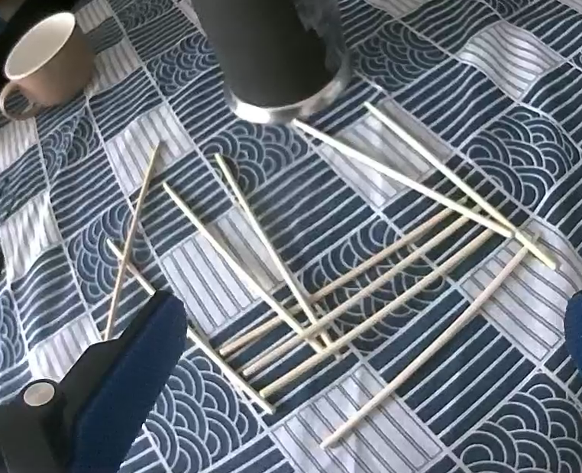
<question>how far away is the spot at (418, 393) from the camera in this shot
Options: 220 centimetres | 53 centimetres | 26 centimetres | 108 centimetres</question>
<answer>26 centimetres</answer>
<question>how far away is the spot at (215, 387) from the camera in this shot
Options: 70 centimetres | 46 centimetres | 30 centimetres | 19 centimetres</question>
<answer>30 centimetres</answer>
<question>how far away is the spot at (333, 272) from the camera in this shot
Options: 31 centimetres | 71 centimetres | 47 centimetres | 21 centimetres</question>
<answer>31 centimetres</answer>
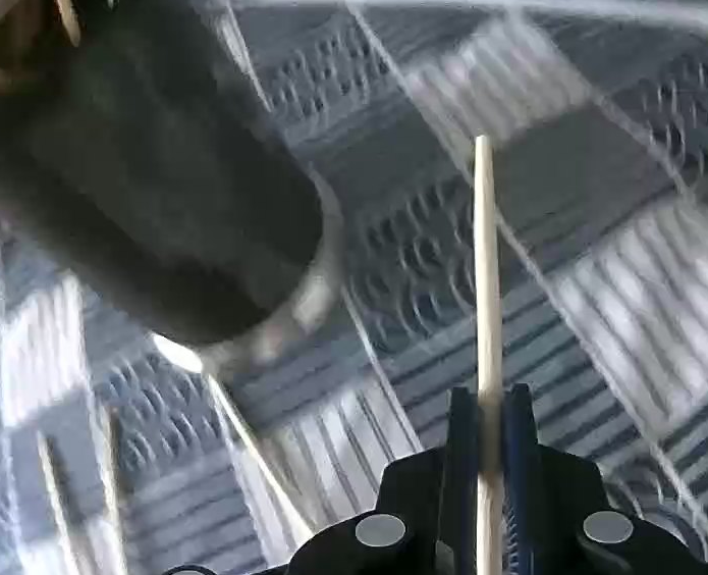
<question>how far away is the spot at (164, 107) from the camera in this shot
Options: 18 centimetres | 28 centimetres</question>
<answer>18 centimetres</answer>
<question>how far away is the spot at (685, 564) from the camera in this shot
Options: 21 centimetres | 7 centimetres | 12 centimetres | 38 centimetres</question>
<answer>7 centimetres</answer>
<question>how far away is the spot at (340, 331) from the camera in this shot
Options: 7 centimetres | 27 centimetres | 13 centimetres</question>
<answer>27 centimetres</answer>
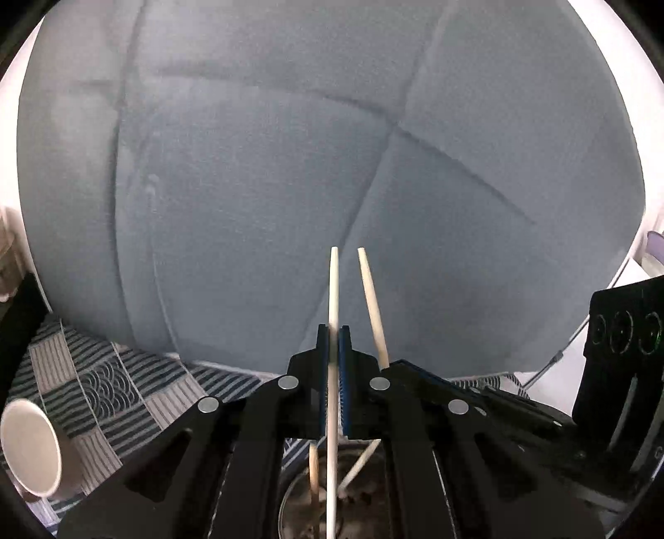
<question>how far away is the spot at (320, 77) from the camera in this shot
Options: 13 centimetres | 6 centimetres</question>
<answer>13 centimetres</answer>
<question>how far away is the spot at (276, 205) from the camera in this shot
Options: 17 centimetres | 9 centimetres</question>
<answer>17 centimetres</answer>
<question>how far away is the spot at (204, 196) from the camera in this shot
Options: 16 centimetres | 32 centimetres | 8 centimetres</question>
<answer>16 centimetres</answer>
